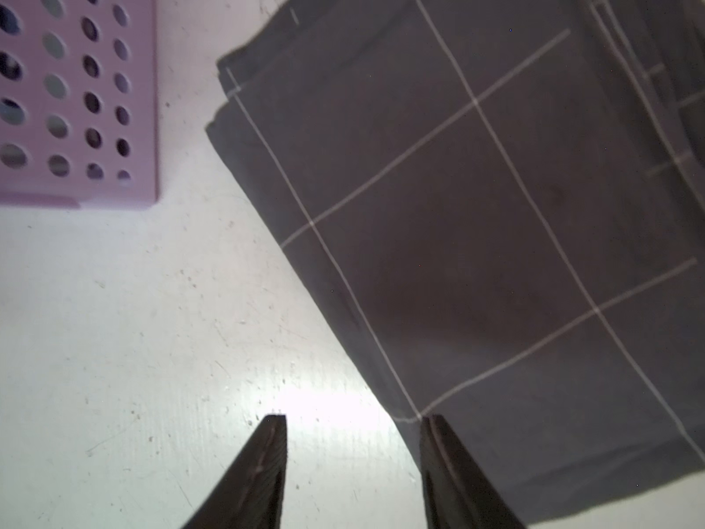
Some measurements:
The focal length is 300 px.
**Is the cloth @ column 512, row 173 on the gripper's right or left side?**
right

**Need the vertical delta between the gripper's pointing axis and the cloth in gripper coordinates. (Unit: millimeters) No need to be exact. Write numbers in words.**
sixty-three millimetres up

